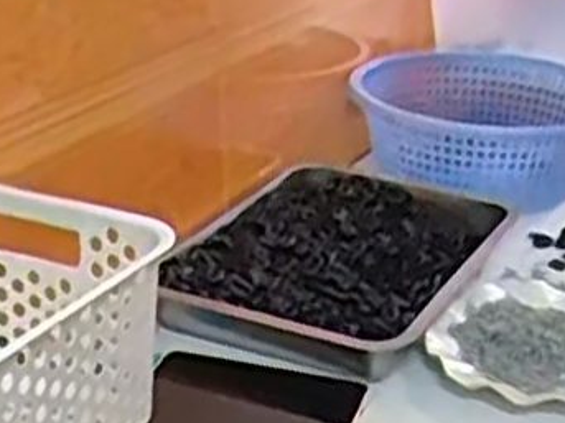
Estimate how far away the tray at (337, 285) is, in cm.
102.2
